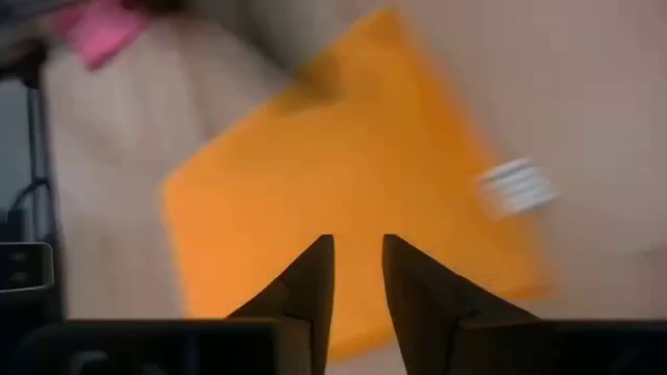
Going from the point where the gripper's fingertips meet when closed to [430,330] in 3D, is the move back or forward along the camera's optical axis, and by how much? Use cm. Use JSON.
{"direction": "back", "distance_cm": 4.0}

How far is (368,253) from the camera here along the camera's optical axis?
179 millimetres

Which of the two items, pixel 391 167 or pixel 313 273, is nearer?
pixel 313 273

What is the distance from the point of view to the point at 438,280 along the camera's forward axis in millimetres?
73

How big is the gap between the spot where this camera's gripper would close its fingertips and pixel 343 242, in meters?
0.08

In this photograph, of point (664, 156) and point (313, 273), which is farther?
point (664, 156)

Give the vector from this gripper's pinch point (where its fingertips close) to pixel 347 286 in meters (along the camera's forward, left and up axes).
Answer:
(0.071, 0.002, -0.034)

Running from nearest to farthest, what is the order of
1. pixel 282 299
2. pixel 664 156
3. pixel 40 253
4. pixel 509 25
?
1. pixel 282 299
2. pixel 664 156
3. pixel 509 25
4. pixel 40 253

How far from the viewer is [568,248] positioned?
141 mm

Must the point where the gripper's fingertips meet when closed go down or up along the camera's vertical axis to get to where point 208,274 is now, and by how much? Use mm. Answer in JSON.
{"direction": "down", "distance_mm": 38}

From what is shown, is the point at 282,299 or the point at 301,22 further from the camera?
the point at 301,22

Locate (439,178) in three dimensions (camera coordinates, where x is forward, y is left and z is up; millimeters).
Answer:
(169, -54, 5)

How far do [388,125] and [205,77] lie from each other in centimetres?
15.7

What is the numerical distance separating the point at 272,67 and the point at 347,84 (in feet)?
0.20

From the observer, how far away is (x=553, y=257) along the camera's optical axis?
0.14 m

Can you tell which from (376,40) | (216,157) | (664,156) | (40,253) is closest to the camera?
(664,156)

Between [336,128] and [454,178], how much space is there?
0.07m

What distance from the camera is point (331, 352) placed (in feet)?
0.58

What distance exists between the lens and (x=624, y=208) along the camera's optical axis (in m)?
0.14

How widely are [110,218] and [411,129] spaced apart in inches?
10.17

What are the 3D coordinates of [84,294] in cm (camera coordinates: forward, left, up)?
(28.3, 20.9, -8.9)

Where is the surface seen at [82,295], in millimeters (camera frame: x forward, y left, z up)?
(284, 212, -90)

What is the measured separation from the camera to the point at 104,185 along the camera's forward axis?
296mm

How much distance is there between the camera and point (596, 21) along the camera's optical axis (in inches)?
5.92

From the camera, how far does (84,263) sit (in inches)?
11.44

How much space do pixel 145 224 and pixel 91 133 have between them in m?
0.13

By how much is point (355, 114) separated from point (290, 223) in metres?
0.07
